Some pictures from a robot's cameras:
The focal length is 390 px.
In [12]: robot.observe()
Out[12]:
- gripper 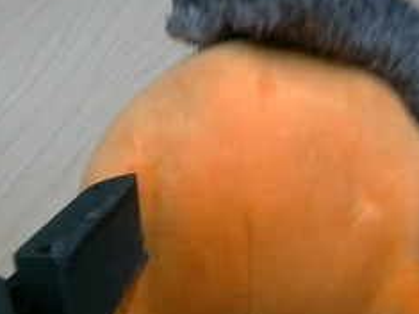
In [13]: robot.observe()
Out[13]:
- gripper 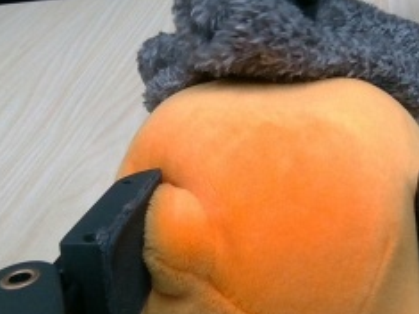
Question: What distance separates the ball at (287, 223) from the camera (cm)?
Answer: 7.6

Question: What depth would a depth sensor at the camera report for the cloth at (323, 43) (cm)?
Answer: 11.7

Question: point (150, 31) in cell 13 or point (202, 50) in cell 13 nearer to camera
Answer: point (202, 50) in cell 13

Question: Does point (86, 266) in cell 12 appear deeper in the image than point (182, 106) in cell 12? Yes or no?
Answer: no

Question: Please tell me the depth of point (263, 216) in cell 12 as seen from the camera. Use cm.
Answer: 8.5

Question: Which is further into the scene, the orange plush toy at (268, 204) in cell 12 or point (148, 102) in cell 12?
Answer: point (148, 102) in cell 12

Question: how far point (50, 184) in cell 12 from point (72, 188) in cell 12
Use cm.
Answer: 1.6

